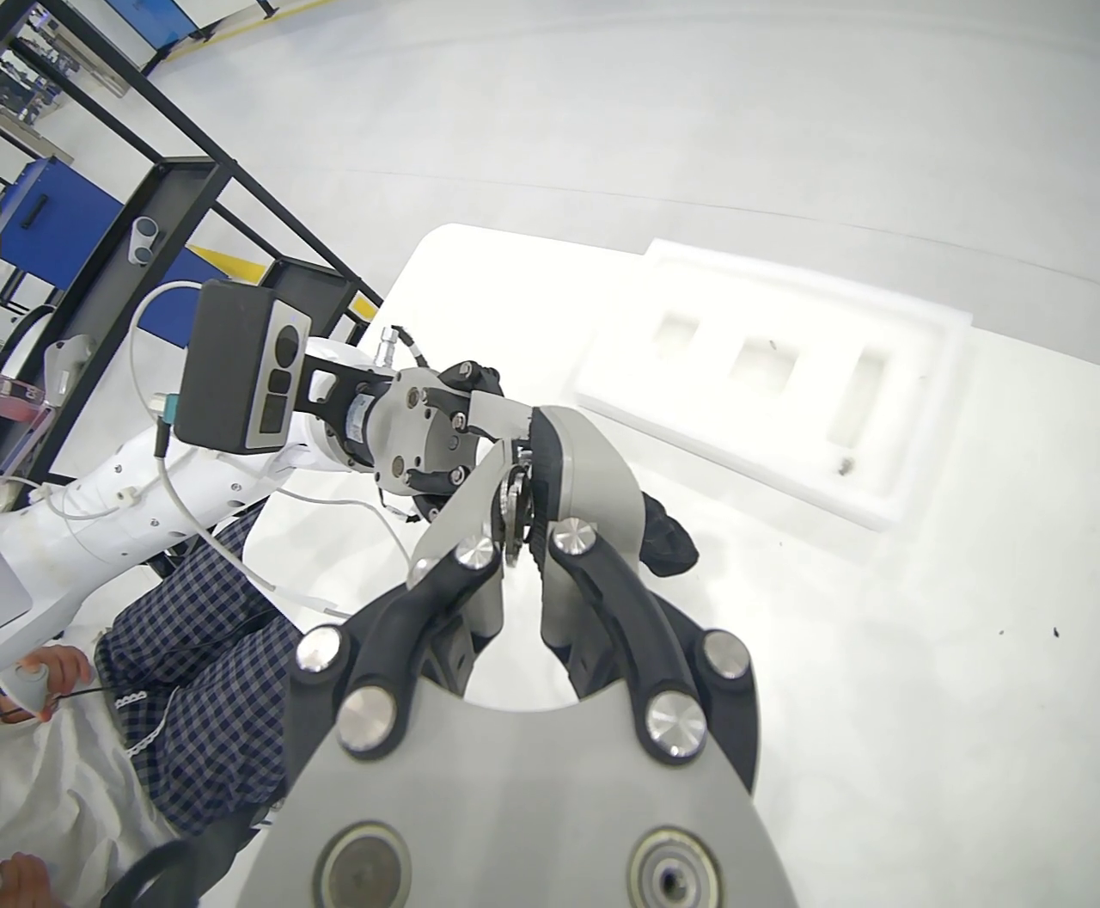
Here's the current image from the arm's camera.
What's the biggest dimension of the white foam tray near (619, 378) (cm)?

Roughly 33.2 centimeters at its longest.

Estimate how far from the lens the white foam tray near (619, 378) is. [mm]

Somewhere near 427 millimeters.

